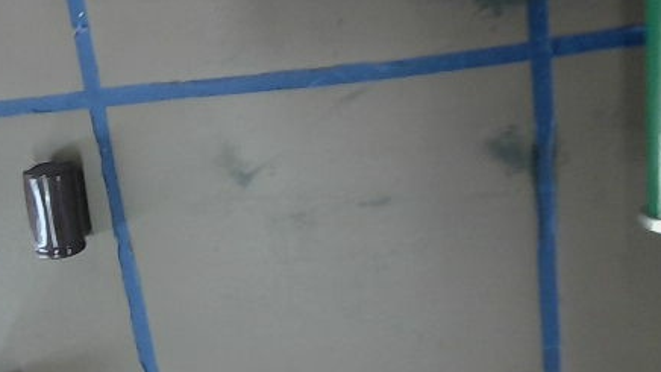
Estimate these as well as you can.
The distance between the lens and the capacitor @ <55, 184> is 393 mm.
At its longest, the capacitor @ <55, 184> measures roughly 56 mm.
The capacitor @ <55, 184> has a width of 33 mm.
